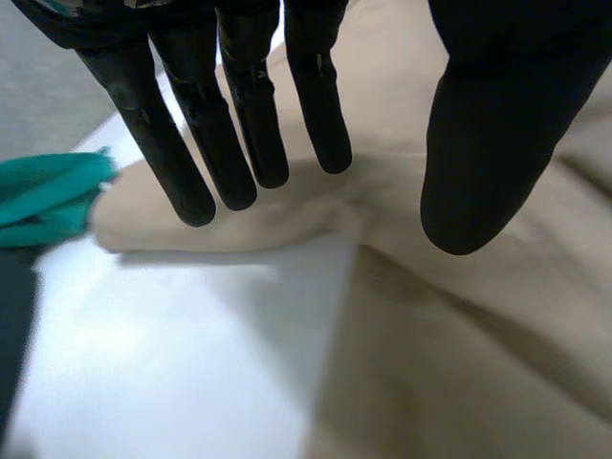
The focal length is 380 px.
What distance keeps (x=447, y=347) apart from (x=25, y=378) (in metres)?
0.277

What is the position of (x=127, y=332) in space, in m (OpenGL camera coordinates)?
(-0.112, -0.062, -0.234)

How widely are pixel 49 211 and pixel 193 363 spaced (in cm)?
24.6

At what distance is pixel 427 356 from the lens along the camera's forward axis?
0.134 m

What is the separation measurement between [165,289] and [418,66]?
0.224 m

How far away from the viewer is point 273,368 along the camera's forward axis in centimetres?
16.7

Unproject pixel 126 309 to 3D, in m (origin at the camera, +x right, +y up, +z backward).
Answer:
(-0.120, -0.051, -0.249)

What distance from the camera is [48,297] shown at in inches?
12.24

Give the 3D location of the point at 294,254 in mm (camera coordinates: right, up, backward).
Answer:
(-7, -12, -205)

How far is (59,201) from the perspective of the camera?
33.6 cm

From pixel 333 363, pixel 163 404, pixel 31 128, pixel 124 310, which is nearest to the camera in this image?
pixel 333 363

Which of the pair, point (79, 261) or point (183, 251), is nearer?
point (183, 251)

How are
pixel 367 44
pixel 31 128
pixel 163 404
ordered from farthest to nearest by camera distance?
pixel 31 128 → pixel 367 44 → pixel 163 404

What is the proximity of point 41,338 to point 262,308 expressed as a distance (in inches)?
7.73

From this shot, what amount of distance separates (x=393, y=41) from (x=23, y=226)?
0.364 m

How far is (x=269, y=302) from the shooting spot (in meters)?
0.192

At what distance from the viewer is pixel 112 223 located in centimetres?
26.7

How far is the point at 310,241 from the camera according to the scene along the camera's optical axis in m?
0.203

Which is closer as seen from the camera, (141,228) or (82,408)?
(82,408)

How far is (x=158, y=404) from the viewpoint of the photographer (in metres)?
0.186

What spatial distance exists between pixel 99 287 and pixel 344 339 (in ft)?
0.705

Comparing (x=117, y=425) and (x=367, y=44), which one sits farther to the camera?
(x=367, y=44)

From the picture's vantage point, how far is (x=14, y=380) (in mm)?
253
